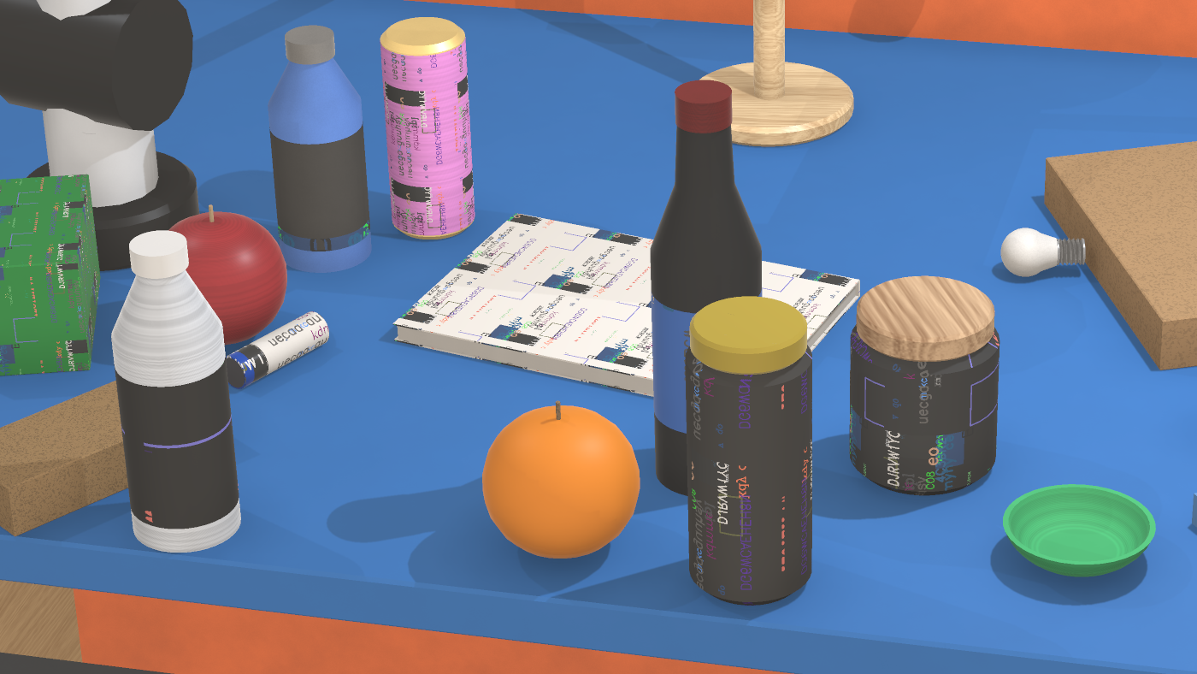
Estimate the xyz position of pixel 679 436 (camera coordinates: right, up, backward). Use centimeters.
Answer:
(4.4, -5.4, -180.5)

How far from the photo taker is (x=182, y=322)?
5.672ft

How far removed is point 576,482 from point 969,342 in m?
0.228

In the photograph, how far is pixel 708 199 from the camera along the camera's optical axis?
174.5cm

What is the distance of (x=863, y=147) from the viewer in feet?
7.227

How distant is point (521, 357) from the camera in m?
1.950

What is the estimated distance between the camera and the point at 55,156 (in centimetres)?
207.5

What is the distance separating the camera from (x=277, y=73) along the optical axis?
7.671ft

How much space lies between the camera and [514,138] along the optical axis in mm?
2231

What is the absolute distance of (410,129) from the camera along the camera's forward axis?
206.3cm

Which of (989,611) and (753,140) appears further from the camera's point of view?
(753,140)

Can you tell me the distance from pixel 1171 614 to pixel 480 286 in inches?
20.25

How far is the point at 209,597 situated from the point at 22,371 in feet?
0.814

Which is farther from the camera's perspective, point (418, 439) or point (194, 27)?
point (194, 27)

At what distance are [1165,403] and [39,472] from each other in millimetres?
637

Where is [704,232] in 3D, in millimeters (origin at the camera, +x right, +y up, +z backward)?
(56, 55, -1748)

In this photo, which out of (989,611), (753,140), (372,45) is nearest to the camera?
(989,611)
